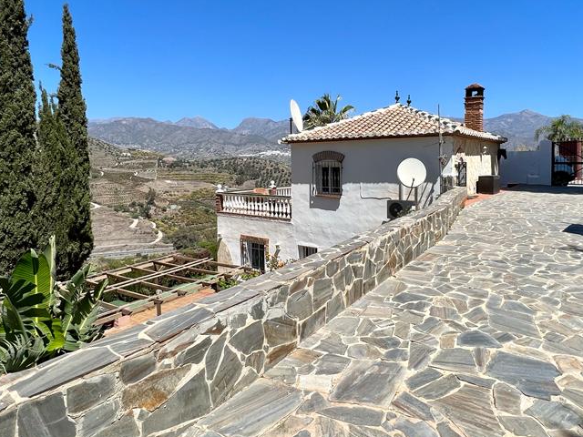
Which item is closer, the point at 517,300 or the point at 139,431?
the point at 139,431

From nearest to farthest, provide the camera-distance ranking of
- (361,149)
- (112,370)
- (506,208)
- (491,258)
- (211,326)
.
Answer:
(112,370)
(211,326)
(491,258)
(506,208)
(361,149)

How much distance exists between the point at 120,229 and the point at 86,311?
122 feet

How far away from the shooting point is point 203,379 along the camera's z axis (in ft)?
10.4

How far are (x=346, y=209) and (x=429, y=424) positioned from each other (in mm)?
12336

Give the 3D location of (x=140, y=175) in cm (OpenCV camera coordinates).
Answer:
(-2265, -704, 5986)

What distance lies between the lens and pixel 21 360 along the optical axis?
3294 millimetres

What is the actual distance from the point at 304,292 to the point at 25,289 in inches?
105

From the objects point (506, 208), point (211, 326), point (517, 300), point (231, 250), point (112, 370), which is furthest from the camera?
point (231, 250)

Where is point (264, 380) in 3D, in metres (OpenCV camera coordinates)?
(-0.22, 1.44, 3.70)

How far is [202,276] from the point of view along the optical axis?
14.3m

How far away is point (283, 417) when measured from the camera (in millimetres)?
3177

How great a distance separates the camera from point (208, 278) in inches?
503

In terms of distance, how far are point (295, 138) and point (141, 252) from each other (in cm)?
2152

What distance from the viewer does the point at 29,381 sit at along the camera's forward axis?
2339mm

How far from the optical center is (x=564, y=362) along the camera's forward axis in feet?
11.7

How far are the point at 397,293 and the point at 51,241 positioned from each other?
4.34 metres

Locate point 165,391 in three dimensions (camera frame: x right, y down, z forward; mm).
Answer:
(-852, 1170, 2897)

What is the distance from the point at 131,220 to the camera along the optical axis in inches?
1668

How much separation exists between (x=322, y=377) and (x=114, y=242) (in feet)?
118

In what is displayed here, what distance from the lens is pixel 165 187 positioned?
57.1m

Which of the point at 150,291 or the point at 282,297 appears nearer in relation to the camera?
the point at 282,297

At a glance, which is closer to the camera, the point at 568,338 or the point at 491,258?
the point at 568,338
